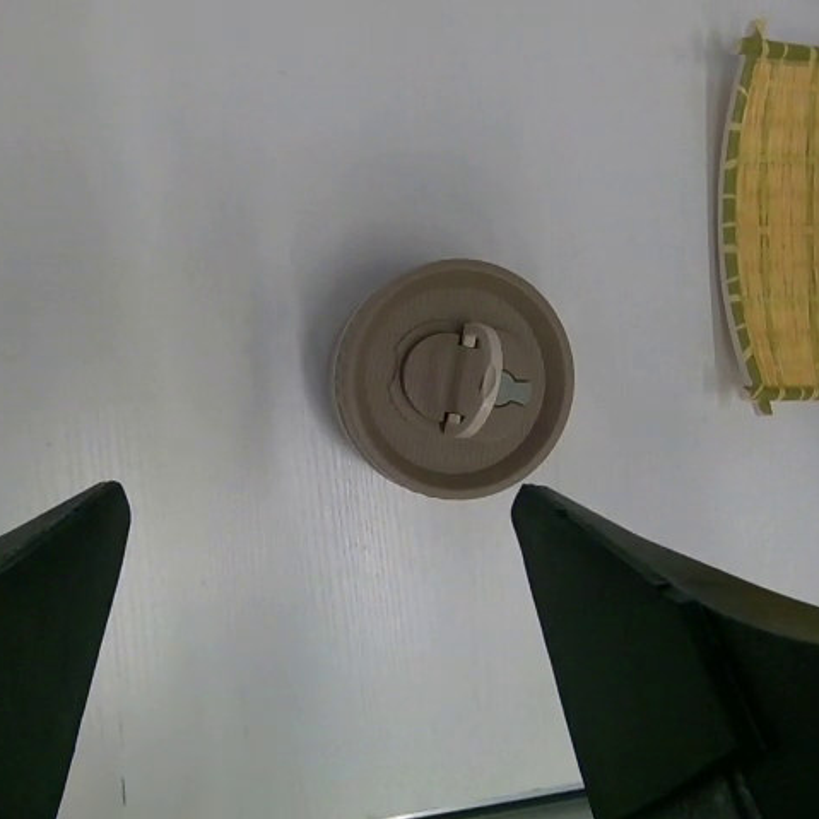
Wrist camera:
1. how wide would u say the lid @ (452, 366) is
11.4cm.
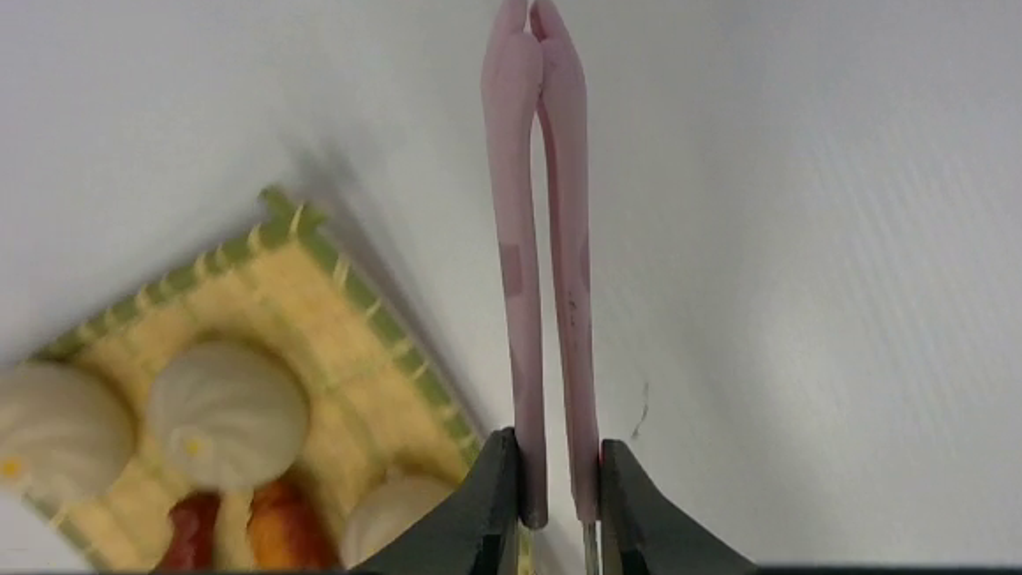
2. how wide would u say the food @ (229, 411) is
5.7cm.
